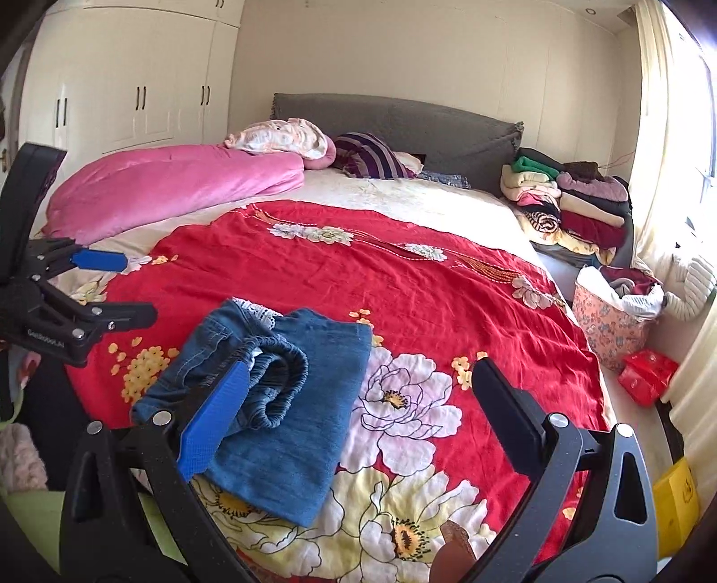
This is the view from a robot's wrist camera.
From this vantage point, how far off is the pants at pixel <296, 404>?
0.24 m
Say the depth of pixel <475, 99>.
1.73 m
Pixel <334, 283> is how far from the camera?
0.45 m
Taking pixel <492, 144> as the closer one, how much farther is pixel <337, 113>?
0.27 m
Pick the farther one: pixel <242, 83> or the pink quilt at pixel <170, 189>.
Pixel <242, 83>
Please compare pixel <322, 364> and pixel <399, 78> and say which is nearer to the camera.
Pixel <322, 364>
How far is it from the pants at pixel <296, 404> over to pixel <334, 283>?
0.24 m
